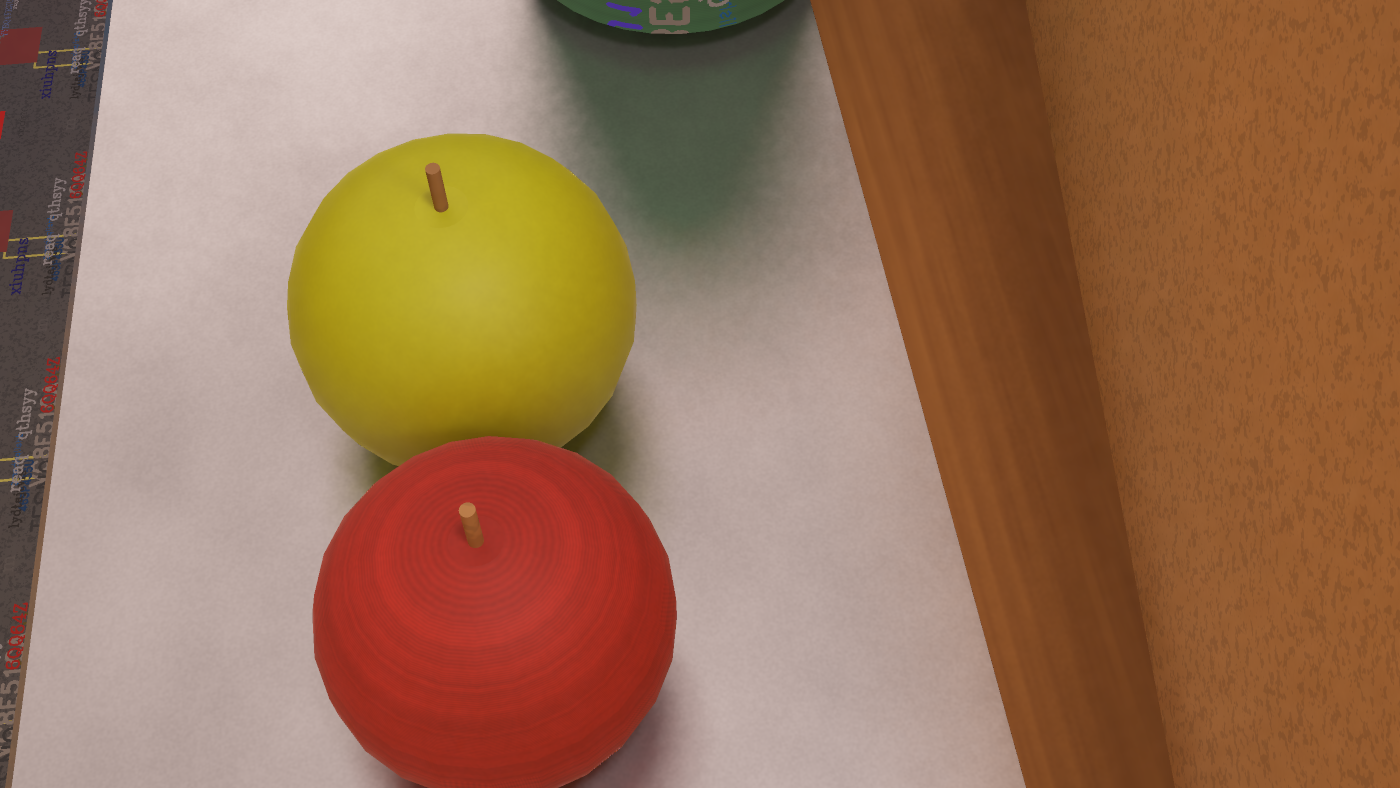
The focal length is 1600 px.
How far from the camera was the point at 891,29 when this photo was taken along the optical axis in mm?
378

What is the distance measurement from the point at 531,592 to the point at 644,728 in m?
0.06

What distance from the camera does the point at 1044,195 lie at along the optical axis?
35.1 centimetres

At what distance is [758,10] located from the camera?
0.37 metres

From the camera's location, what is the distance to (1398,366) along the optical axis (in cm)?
18.8

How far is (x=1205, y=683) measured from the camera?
263 millimetres

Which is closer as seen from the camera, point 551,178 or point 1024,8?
point 551,178

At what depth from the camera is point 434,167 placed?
26.7 centimetres

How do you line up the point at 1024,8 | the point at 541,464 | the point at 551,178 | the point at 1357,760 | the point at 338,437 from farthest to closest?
the point at 1024,8
the point at 338,437
the point at 551,178
the point at 541,464
the point at 1357,760

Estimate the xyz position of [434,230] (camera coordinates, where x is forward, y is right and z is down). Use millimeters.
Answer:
(273, -45, -28)

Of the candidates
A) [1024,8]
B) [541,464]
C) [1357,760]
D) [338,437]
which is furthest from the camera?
[1024,8]

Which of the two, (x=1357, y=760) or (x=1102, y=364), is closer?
(x=1357, y=760)

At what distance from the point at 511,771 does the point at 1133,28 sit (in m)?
0.17

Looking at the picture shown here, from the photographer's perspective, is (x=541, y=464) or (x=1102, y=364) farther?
(x=1102, y=364)

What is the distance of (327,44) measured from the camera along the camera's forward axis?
0.38m

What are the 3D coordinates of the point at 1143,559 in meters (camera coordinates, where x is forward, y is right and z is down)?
(0.296, 0.082, 0.031)

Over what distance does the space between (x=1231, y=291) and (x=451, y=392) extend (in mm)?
128

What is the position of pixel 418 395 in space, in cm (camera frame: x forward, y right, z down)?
(27.4, -4.8, 0.0)

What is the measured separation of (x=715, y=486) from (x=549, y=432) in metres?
0.04

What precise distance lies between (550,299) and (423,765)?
0.264 feet

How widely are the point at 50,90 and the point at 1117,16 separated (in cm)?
146.2

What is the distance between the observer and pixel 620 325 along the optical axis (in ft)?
0.95

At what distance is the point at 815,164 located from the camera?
357 millimetres
